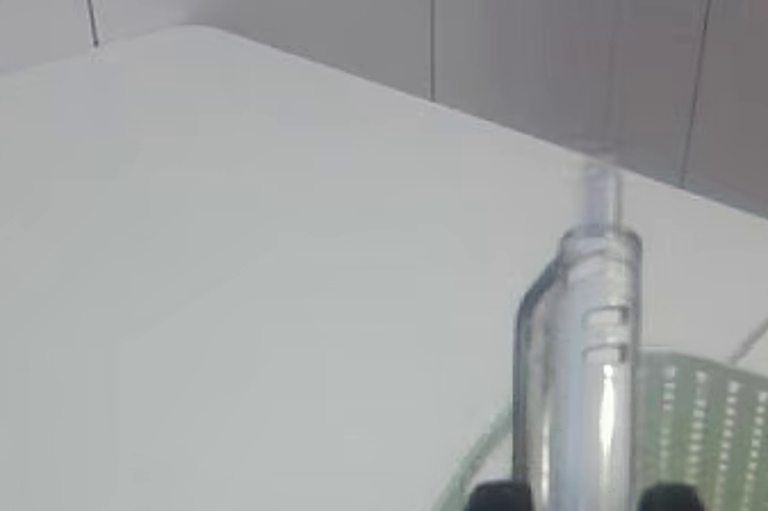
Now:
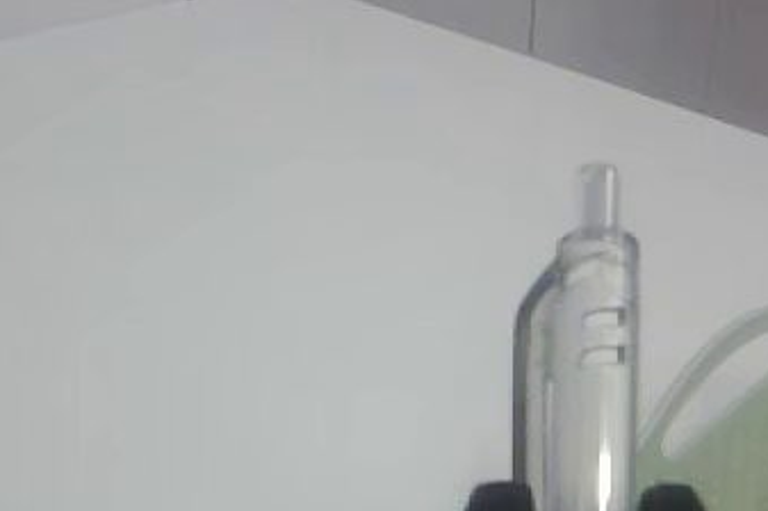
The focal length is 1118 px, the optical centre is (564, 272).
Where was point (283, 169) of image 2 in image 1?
[193, 229]
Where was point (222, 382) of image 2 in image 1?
[141, 444]
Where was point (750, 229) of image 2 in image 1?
hidden
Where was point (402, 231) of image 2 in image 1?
[303, 287]
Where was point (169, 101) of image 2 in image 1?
[83, 161]
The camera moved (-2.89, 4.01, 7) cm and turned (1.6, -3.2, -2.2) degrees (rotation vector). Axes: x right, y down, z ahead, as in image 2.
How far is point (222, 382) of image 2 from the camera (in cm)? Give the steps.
In image 1: (141, 444)
Lens distortion: small
Without the rotation = (141, 444) rotated by (-1.6, 3.2, 2.2) degrees = (203, 457)
Disparity in y = 457 - 382 = 75 px
Pixels from centre = 457 - 272 = 185 px
Depth = (focal length * move down - pixels from centre * move ahead) / disparity = (1118 * 4.01 - 185 * 7) / 75 = (4483.18 - 1295) / 75 = 3188.18 / 75 = 42.5 cm
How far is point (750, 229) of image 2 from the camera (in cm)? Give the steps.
In image 1: hidden, so can't triangulate
Estimated depth: about 57.6 cm
